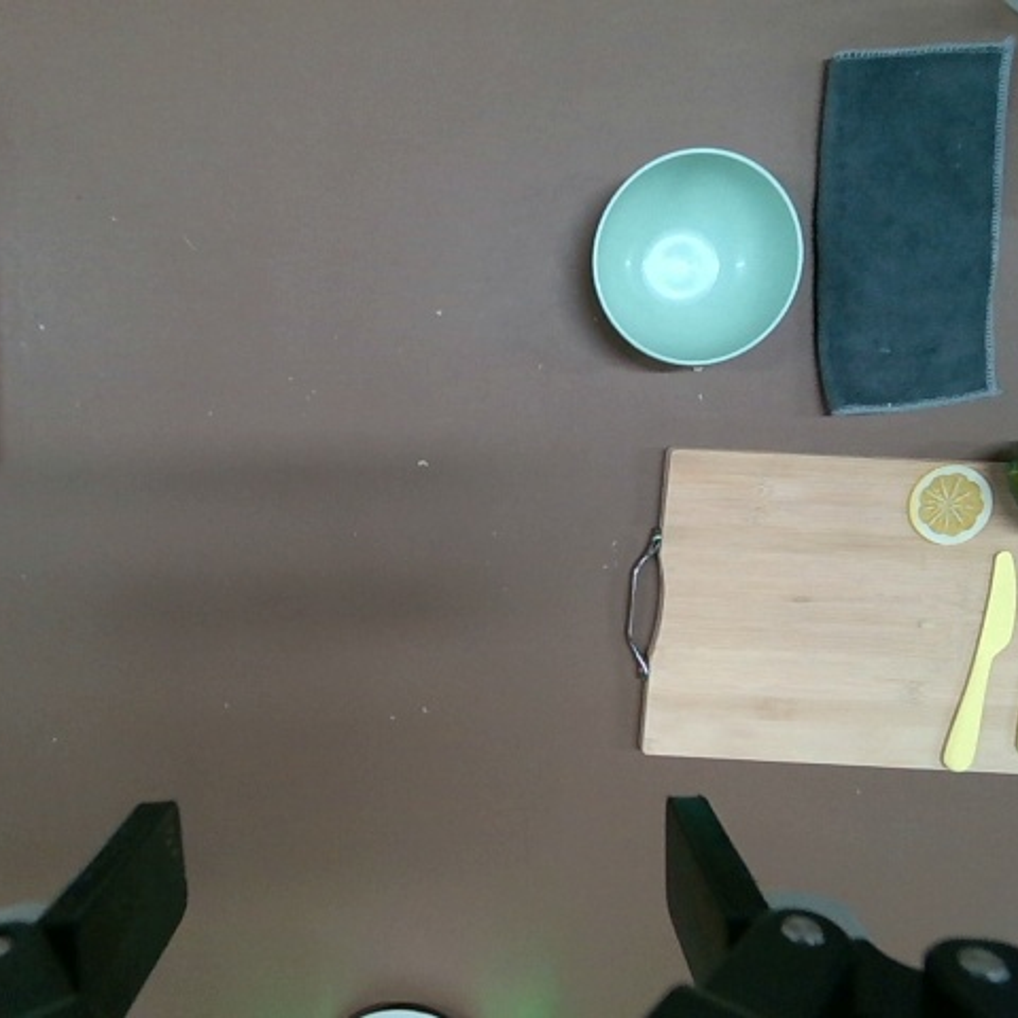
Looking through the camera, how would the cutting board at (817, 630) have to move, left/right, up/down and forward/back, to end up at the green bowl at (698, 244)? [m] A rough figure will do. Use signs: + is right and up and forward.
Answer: [-0.10, +0.27, -0.05]
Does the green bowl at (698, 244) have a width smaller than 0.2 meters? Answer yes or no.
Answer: Yes
